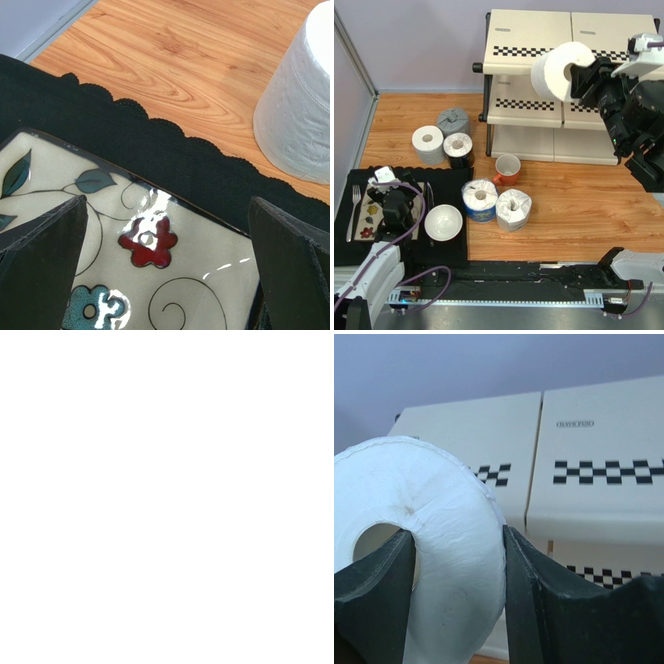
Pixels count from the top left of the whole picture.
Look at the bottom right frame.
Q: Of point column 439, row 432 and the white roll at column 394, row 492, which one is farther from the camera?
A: point column 439, row 432
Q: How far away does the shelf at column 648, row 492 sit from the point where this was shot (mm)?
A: roughly 278 mm
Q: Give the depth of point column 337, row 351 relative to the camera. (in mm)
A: roughly 540 mm
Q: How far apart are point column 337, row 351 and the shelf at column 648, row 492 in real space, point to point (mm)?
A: roughly 592 mm
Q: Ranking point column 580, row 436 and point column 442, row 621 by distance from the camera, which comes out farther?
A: point column 580, row 436
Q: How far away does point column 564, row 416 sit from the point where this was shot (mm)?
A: roughly 384 mm
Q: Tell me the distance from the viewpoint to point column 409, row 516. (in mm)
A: roughly 125 mm
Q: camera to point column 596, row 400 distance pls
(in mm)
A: roughly 394 mm
